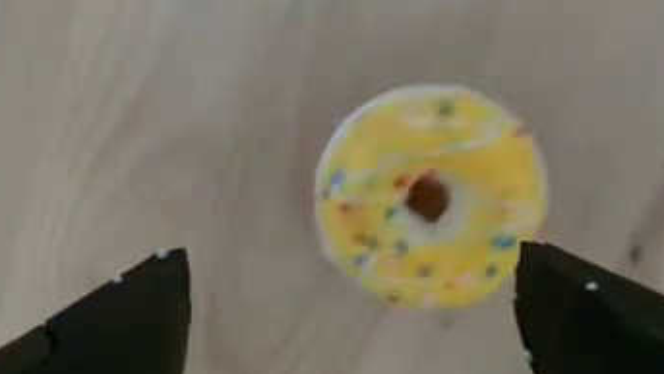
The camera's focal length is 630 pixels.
Question: For this image, determine the depth of the surface at (626, 152). (Unit: inches) No need to be exact. Tell me briefly.
Answer: Looking through the camera, the surface at (626, 152) is about 6 inches away.

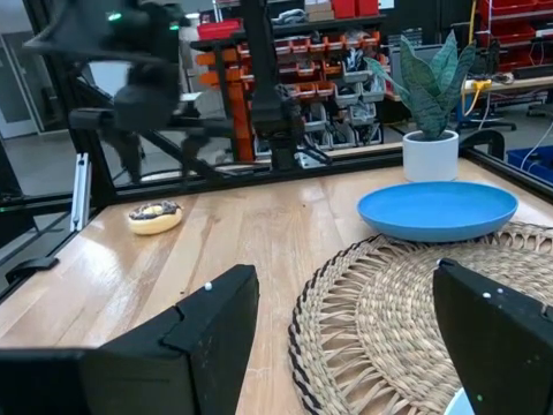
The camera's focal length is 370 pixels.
Question: For this image, determine the depth of the surface at (362, 188). (Unit: inches) No need to be exact. Tell me briefly.
Answer: Looking through the camera, the surface at (362, 188) is about 26 inches away.

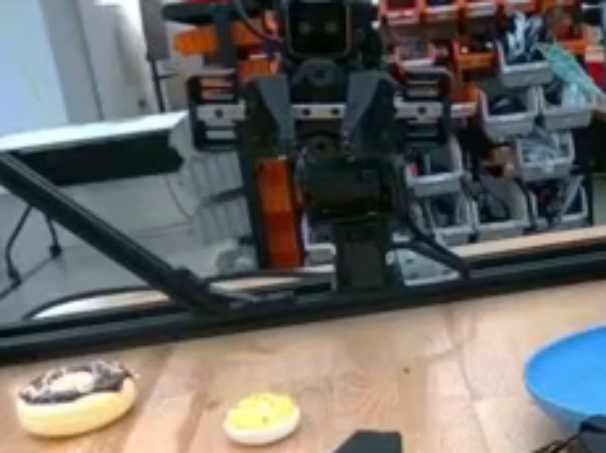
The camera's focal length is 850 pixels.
Question: For this image, determine the depth of the surface at (413, 331). (Unit: inches) No need to be exact. Tell me briefly.
Answer: Looking through the camera, the surface at (413, 331) is about 27 inches away.

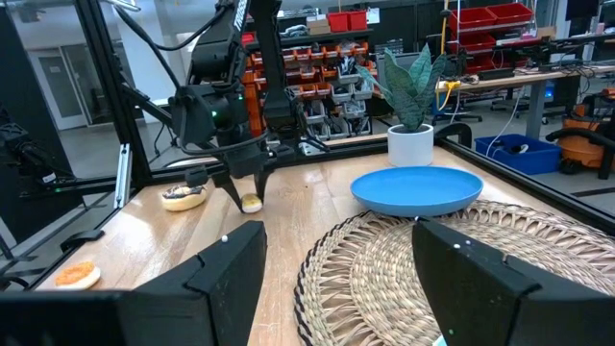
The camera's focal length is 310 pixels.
Question: For this image, determine the depth of the surface at (513, 191). (Unit: inches) No need to be exact. Tell me briefly.
Answer: Looking through the camera, the surface at (513, 191) is about 20 inches away.

